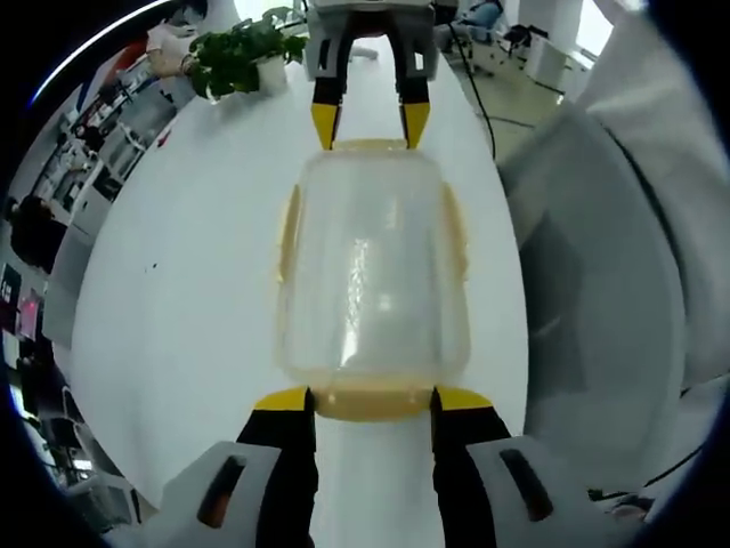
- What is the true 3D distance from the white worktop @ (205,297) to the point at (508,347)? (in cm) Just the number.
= 38.8
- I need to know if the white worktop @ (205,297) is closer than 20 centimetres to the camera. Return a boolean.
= False
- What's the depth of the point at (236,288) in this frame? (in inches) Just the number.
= 11.1
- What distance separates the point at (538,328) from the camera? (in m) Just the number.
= 0.245
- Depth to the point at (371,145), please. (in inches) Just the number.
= 7.3
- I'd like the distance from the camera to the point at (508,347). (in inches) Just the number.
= 8.9
